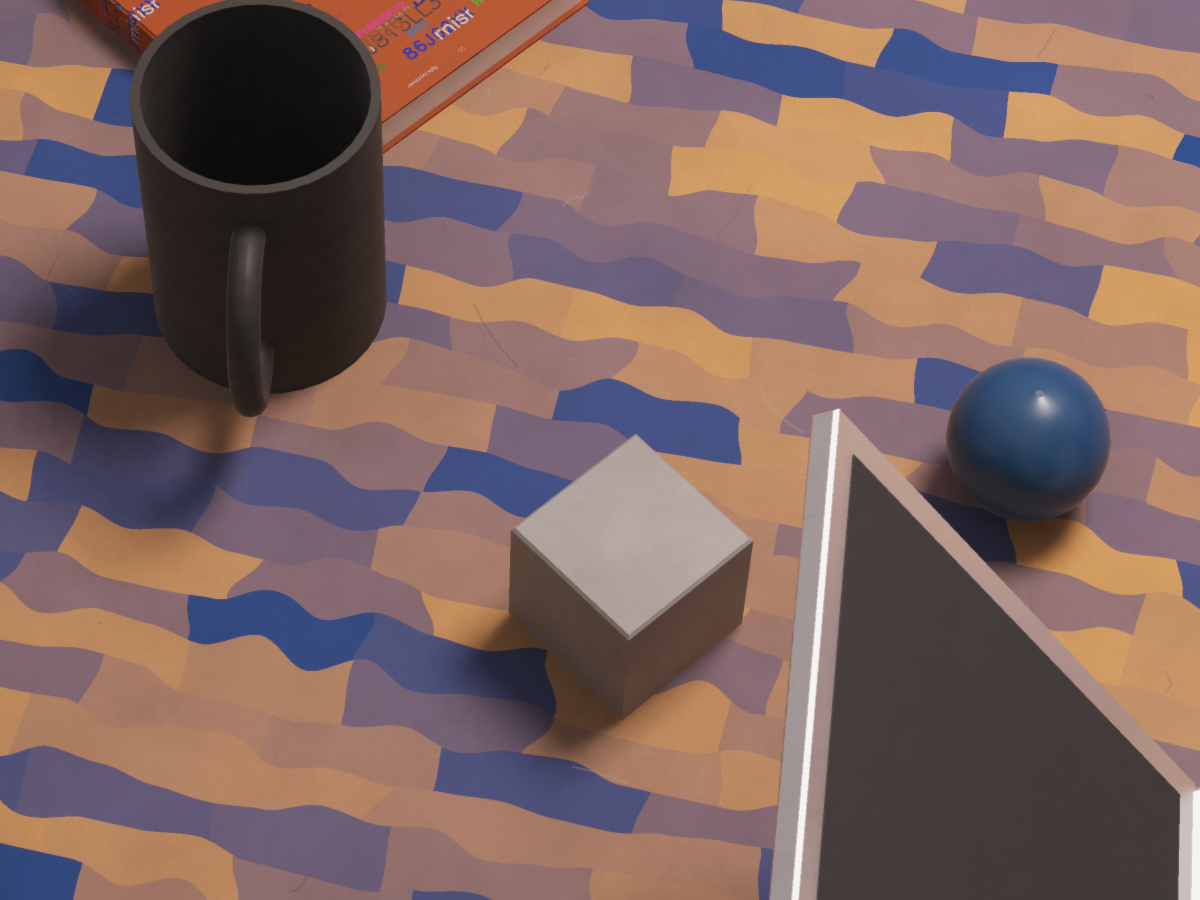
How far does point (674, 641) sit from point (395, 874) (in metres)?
0.11

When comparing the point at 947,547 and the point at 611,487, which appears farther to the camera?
the point at 611,487

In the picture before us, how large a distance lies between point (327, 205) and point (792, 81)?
0.21 meters

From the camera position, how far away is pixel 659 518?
1033mm

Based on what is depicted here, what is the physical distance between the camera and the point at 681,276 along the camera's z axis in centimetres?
114.3

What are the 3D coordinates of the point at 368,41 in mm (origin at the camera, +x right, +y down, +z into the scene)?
(-77, -135, 1169)

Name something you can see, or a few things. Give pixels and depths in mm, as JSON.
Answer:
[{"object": "mug", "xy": [262, 241], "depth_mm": 1036}, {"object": "block", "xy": [628, 576], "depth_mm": 1022}]

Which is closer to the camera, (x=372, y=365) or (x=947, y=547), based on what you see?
(x=947, y=547)

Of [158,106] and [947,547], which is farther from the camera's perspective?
[158,106]

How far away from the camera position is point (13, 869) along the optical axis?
102.0cm

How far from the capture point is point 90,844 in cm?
102.5

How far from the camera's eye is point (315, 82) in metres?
1.09

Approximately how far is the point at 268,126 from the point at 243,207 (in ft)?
0.29

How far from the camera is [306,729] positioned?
1048 millimetres

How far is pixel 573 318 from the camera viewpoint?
113.2cm

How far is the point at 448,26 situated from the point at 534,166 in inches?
2.21

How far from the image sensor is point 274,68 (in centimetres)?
108.8

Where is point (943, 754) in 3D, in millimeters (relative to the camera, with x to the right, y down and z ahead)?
(87, 77, 897)
